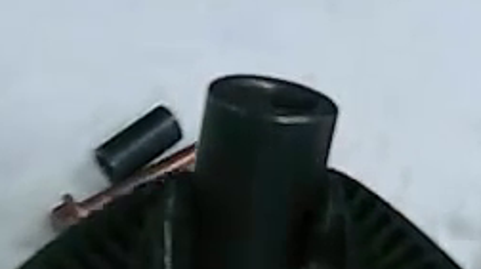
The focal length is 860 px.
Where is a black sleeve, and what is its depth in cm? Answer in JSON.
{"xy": [260, 144], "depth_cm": 12.3}
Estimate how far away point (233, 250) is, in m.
0.128
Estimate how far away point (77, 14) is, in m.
0.404
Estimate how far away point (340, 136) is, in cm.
36.4
